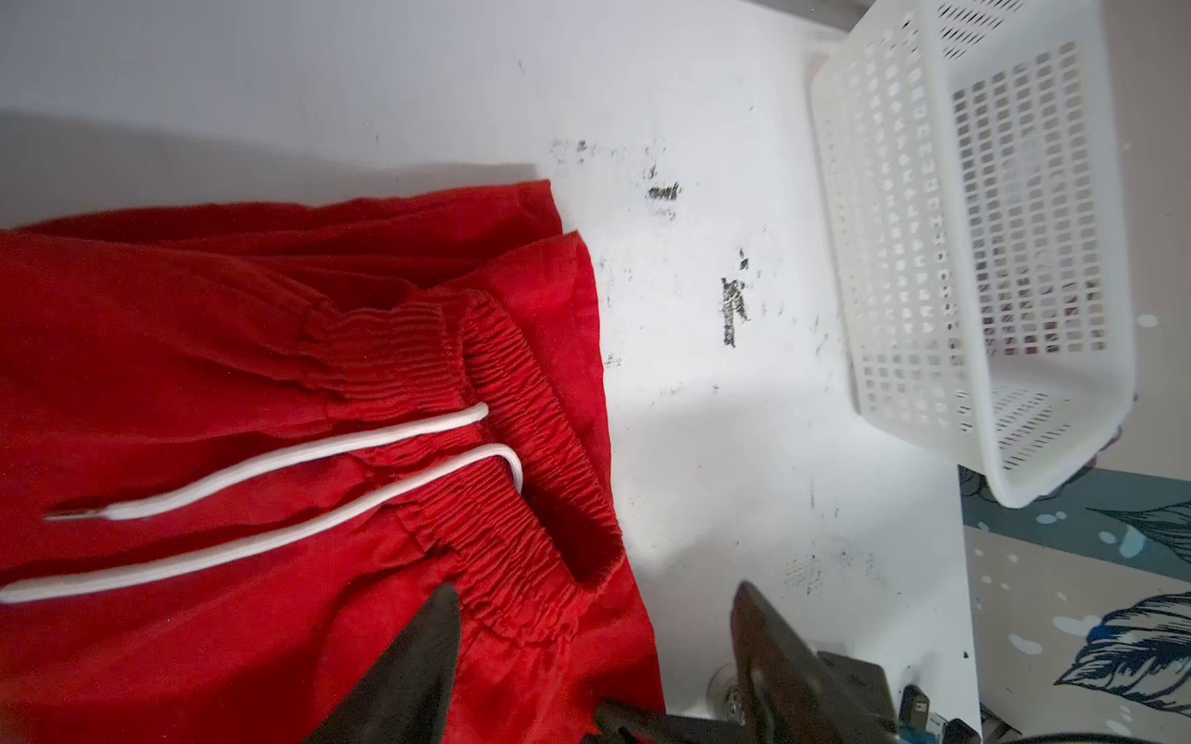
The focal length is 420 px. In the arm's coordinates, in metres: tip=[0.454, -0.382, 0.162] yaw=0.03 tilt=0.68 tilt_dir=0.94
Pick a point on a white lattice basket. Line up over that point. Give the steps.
White lattice basket: at (966, 258)
Going straight down, the gripper lands at: (486, 498)
Offset right in the image ≈ 0.263 m
Offset up in the image ≈ 0.115 m
Image right, in the arm's axes = (cos(yaw), sin(yaw)) = (cos(0.03), sin(0.03)) = (1.000, 0.030)
Image up, in the arm's axes = (-sin(yaw), cos(yaw)) = (-0.030, 1.000)
Move = offset right × image right + offset up × image up = 0.263 × (1.000, 0.030) + 0.115 × (-0.030, 1.000) = (0.260, 0.123) m
Target = tip + move = (0.454, -0.382) + (0.260, 0.123) = (0.714, -0.259) m
Distance to move = √(0.260² + 0.123²) = 0.288 m
Already lined up (within 0.02 m)? 0.288 ≥ 0.02, so no
